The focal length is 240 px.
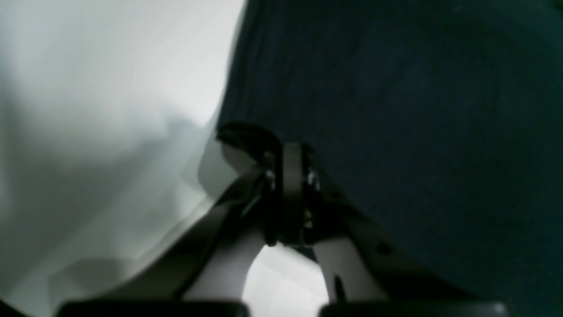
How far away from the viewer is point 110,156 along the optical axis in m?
0.178

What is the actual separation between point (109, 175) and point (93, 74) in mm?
82

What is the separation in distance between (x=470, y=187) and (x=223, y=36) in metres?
0.267

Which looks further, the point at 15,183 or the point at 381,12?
the point at 381,12

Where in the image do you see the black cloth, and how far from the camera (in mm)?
(395, 109), 231 mm

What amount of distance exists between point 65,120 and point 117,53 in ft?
0.215

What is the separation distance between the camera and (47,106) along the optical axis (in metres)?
0.178

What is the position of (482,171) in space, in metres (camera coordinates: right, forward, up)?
(0.191, 0.231, -0.010)

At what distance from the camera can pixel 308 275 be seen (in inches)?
7.24

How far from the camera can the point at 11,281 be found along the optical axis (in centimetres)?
15.8

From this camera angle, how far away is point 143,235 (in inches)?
6.76

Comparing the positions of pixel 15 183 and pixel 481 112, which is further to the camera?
pixel 481 112

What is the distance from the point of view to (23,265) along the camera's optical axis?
6.29 inches

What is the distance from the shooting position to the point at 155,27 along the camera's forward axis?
0.198 meters

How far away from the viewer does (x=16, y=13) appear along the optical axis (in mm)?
184

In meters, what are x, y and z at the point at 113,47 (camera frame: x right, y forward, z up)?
(-0.140, 0.191, 0.092)

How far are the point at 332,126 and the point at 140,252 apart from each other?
0.596 ft
